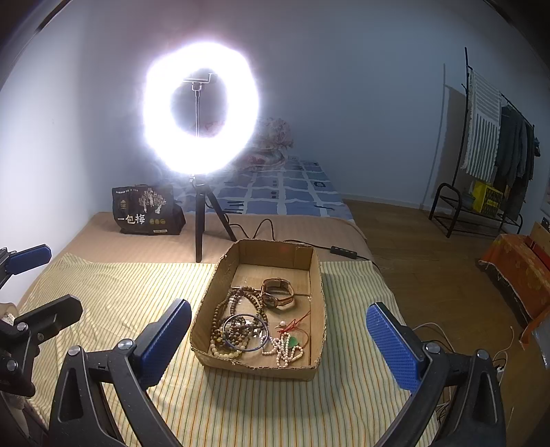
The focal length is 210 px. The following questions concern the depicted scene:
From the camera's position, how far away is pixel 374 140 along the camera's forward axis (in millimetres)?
1520

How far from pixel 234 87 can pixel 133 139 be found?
2.765ft

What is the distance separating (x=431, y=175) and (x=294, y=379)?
2184mm

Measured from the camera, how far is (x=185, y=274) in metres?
0.424

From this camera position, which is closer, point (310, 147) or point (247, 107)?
point (247, 107)

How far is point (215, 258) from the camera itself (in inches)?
19.41

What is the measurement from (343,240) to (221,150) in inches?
15.81

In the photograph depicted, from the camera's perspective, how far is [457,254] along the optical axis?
112.8 centimetres

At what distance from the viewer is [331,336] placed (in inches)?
12.50

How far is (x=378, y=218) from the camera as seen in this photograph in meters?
1.540

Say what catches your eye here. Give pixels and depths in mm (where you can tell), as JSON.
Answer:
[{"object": "dark bangle", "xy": [246, 332]}, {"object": "lit ring light", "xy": [201, 107]}, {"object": "black clothes rack", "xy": [463, 127]}, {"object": "wristwatch", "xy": [278, 292]}, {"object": "yellow striped cloth", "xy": [113, 296], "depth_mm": 342}, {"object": "blue checked bedsheet", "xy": [285, 193], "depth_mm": 918}]

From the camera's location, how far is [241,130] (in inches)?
13.33

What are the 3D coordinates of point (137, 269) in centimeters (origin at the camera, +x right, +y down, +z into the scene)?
(-33.4, 7.4, 42.3)

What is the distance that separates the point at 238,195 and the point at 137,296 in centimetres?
61.5

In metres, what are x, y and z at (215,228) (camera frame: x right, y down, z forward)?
(-0.184, -0.031, 0.610)

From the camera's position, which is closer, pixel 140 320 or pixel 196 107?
pixel 140 320

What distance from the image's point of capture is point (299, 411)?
21.0cm

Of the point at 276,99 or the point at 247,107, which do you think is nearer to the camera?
the point at 247,107
